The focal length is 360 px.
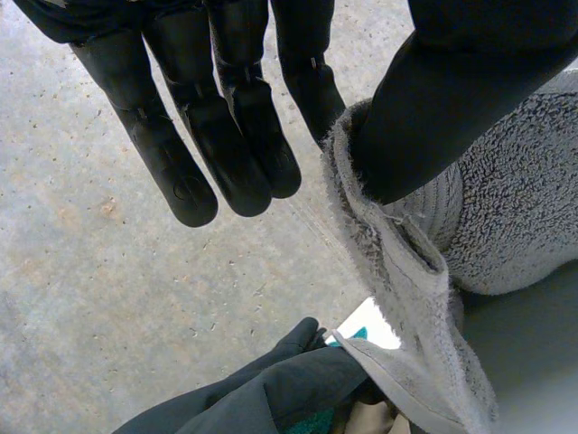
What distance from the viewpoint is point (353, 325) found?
22.90 inches

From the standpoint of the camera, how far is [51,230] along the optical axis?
55.1 centimetres

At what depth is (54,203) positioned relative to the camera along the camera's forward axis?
556 mm

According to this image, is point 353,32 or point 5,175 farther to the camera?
point 353,32

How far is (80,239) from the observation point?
21.96 inches

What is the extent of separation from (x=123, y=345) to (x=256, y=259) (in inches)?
9.81

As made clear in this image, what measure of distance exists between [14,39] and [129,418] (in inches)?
24.93

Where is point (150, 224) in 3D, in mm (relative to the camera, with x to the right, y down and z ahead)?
(-229, 8, 582)

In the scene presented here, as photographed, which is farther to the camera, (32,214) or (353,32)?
(353,32)

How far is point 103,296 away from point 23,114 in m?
0.318

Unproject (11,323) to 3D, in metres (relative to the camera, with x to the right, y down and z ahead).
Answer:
(-0.417, 0.155, 0.526)

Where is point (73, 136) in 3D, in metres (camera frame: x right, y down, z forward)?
(-0.352, -0.135, 0.573)

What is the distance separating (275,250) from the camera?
620 mm

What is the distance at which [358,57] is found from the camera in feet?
2.288

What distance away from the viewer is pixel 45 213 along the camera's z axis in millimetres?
552

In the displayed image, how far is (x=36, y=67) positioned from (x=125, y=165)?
0.703ft

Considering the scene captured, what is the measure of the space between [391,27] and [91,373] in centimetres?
83.3

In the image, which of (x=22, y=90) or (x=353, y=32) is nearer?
(x=22, y=90)

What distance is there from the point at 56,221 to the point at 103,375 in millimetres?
252

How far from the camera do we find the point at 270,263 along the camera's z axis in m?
0.616

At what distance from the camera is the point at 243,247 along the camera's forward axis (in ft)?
1.998
